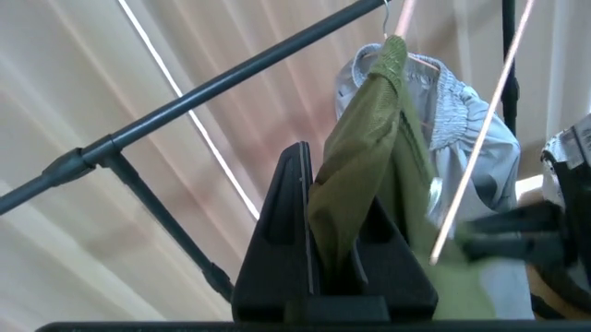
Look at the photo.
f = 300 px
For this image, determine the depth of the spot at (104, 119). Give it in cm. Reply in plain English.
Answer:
Approximately 62.5 centimeters.
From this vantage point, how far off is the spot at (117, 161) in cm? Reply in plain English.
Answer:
It's 38.0 centimeters away.
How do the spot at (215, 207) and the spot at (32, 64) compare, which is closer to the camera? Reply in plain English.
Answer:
Going with the spot at (32, 64).
